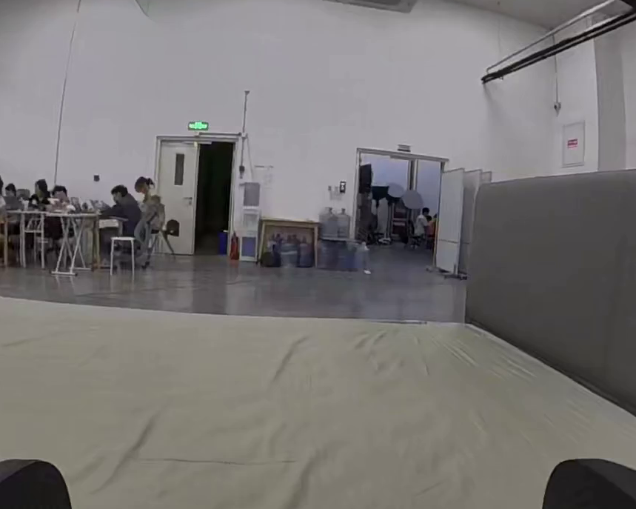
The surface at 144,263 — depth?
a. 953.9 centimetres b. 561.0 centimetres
b. 561.0 centimetres
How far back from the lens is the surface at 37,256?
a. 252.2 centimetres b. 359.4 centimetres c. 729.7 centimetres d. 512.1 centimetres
d. 512.1 centimetres
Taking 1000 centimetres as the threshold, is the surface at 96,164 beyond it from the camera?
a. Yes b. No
b. No
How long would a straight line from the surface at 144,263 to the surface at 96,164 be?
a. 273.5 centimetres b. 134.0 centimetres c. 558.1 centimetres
a. 273.5 centimetres
